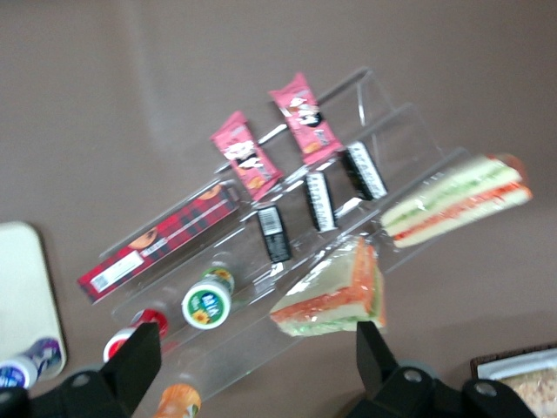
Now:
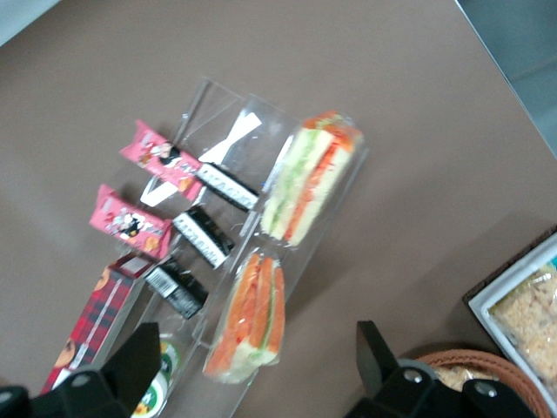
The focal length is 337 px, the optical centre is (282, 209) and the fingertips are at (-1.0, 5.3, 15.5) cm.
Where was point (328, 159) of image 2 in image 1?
[501, 192]
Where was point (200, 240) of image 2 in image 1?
[321, 203]
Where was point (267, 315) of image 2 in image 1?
[375, 292]
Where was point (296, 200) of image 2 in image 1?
[436, 212]
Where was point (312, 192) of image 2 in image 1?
[461, 212]
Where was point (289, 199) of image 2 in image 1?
[430, 208]
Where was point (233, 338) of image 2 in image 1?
[347, 297]
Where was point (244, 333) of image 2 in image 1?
[359, 298]
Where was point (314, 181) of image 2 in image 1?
[471, 204]
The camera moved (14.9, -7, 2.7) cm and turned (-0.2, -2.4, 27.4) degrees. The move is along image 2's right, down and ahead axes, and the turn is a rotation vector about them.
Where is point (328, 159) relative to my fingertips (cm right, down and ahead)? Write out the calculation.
Same point in image 1: (501, 192)
Lens distortion: small
Without the rotation = (501, 192) rotated by (0.2, 2.4, -27.4) degrees = (487, 85)
Parallax in x = 487 - 328 = 159 px
Pixels from centre = 487 - 282 = 205 px
Depth = (focal length * move right - pixels from centre * move ahead) / parallax = (337 * 14.9 - 205 * 2.7) / 159 = (5021.3 - 553.5) / 159 = 4467.8 / 159 = 28.1 cm
Right of the camera = (x - centre x) * depth / focal length = (328 - 282) * 28.1 / 337 = 3.8 cm
Down from the camera = (y - centre y) * depth / focal length = (159 - 209) * 28.1 / 337 = -4.2 cm
From the fingertips = (right, down, depth) - fingertips = (3.8, -4.2, 28.1) - (-1.0, 5.3, 15.5) = (4.8, -9.5, 12.6) cm
Is that point where the fingertips would close? no
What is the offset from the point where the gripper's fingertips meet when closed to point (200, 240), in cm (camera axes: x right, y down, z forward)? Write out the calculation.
Same point in image 1: (321, 203)
Lens distortion: small
Without the rotation = (321, 203) rotated by (0.2, 2.4, -27.4) degrees = (327, 181)
Parallax in x = 327 - 200 = 127 px
Pixels from centre = 327 - 282 = 45 px
Depth = (focal length * move right - pixels from centre * move ahead) / parallax = (337 * 14.9 - 45 * 2.7) / 127 = (5021.3 - 121.5) / 127 = 4899.8 / 127 = 38.6 cm
Right of the camera = (x - centre x) * depth / focal length = (200 - 282) * 38.6 / 337 = -9.4 cm
Down from the camera = (y - centre y) * depth / focal length = (240 - 209) * 38.6 / 337 = 3.6 cm
From the fingertips = (right, down, depth) - fingertips = (-9.4, 3.6, 38.6) - (-1.0, 5.3, 15.5) = (-8.4, -1.7, 23.1) cm
Is that point where the fingertips would close? no
